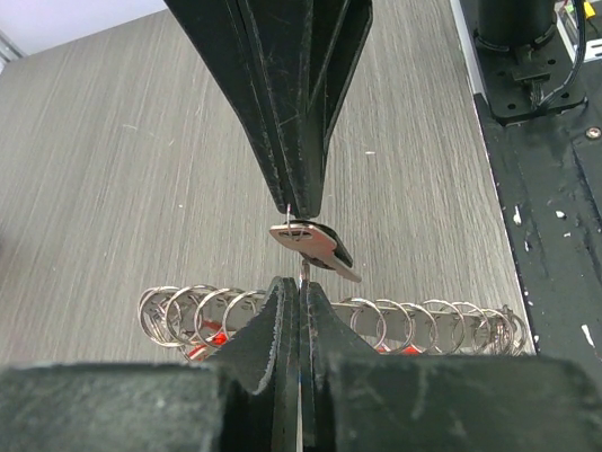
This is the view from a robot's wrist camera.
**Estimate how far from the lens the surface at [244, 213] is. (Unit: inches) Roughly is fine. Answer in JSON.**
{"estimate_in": 16}

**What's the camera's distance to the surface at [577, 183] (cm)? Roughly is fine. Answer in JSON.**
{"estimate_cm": 32}

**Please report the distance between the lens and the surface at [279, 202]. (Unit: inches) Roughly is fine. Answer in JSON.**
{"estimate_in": 6}

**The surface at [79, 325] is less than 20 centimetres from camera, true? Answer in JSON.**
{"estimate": false}

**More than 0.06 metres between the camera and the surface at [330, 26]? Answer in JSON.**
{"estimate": true}

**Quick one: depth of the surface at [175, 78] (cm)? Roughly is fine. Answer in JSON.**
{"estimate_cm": 57}

